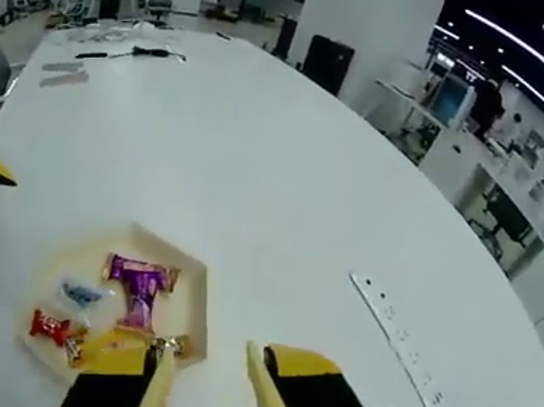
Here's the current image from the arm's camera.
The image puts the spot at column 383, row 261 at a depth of 20.0 in.
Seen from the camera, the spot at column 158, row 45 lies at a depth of 43.1 in.
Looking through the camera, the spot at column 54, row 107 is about 20.5 in away.
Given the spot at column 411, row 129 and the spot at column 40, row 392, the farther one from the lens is the spot at column 411, row 129.
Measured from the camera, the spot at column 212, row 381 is 10.4 in away.
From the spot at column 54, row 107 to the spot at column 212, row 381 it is 25.8 in.
